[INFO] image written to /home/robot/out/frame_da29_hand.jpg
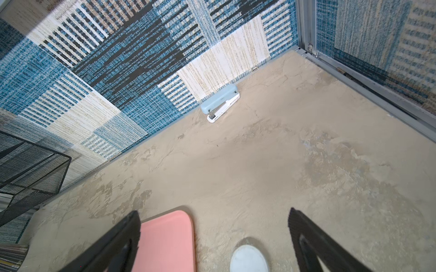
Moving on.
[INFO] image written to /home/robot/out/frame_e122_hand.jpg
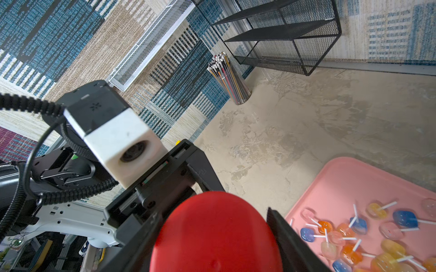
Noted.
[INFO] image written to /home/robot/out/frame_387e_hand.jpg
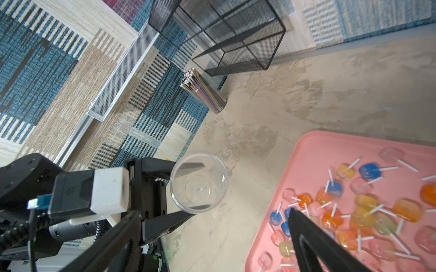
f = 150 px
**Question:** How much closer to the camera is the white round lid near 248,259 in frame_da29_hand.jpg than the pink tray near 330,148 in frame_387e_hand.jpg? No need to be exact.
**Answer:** 7 cm

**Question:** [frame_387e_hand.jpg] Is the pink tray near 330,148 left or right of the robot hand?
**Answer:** right

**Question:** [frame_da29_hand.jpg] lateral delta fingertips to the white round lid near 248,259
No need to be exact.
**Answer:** 5 cm to the right

